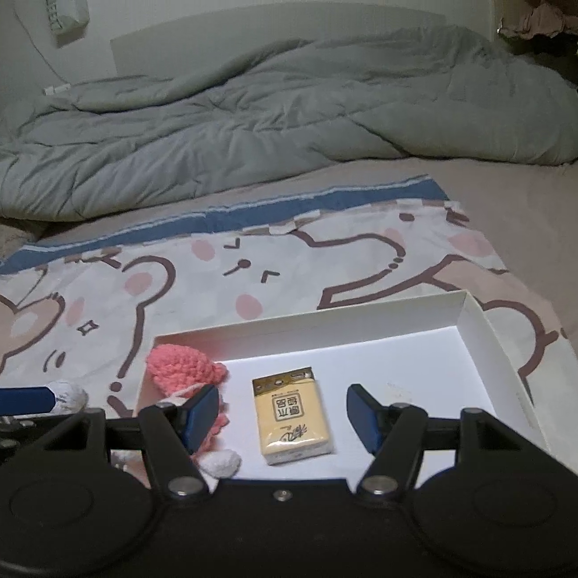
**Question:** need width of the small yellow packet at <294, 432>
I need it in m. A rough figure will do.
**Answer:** 0.05

